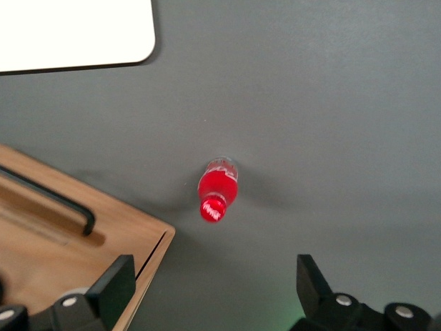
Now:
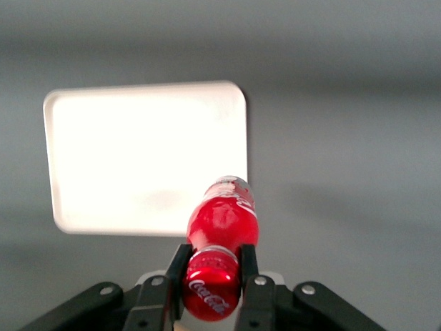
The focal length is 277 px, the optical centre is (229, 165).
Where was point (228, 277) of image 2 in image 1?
moved
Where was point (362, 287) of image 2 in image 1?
[288, 116]
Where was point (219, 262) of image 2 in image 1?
moved
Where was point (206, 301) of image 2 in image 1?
moved
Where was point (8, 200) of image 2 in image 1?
out of view
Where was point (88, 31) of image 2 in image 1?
out of view
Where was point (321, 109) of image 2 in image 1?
out of view
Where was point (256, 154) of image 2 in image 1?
out of view
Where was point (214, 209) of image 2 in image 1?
moved
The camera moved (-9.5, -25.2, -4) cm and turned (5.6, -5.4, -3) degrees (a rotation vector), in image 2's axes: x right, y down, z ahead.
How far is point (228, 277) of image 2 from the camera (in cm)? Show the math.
In image 1: it moved, so can't triangulate
Depth by eye ≈ 11.8 cm
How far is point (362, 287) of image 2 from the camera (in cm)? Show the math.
In image 1: (288, 116)
Lens distortion: small
With the camera's turn undone = (288, 116) rotated by (-5.6, 5.4, 3) degrees = (317, 147)
Shift in y = 147 − 287 = -140 px
Pixels from centre = 147 − 165 = -18 px
Depth = (focal length × move down − pixels from centre × move ahead) / shift = (277 × (-25.2) − (-18) × (-4)) / (-140) = (-6980.4 − 72) / (-140) = -7052.4 / (-140) = 50.4 cm
